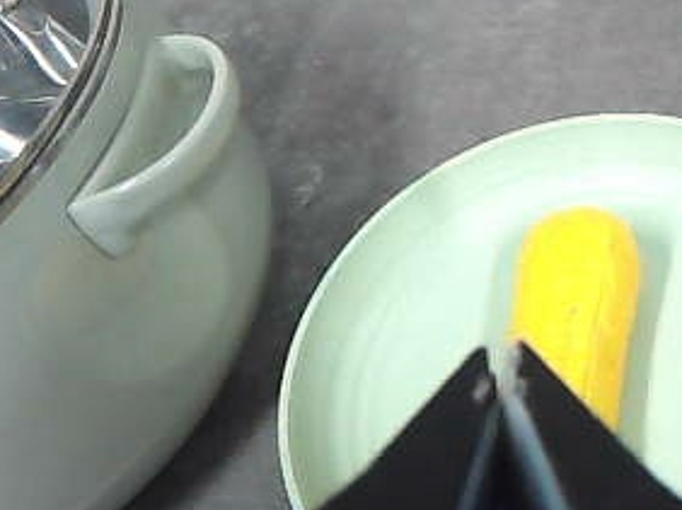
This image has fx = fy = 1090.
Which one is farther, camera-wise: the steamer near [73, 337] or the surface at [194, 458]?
the surface at [194, 458]
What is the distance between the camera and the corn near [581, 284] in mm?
341 mm
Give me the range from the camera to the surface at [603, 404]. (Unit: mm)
327 mm
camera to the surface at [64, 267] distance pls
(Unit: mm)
329 mm
